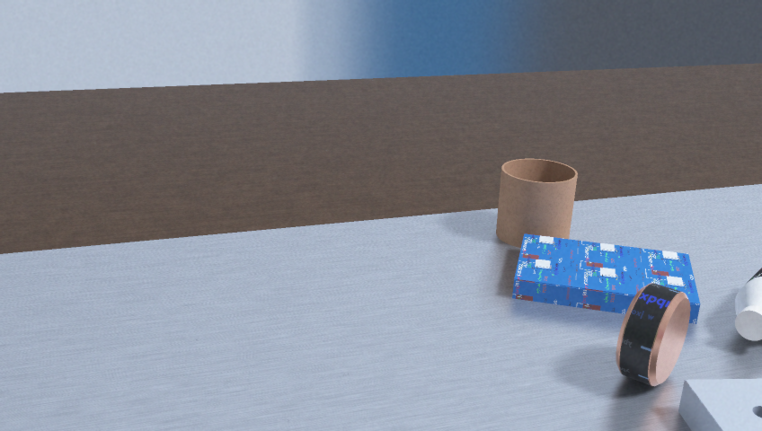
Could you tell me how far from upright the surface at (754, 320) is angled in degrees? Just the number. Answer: 0
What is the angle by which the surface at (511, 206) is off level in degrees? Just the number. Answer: 90
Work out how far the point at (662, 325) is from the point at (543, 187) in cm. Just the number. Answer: 30.4
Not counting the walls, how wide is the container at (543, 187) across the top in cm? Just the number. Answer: 8.4
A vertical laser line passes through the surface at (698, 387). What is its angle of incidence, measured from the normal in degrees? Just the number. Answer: 1
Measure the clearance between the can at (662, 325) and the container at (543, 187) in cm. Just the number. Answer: 23.3
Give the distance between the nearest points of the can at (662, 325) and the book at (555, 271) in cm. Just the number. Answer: 7.2
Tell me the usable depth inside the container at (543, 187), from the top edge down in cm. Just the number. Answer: 7.9
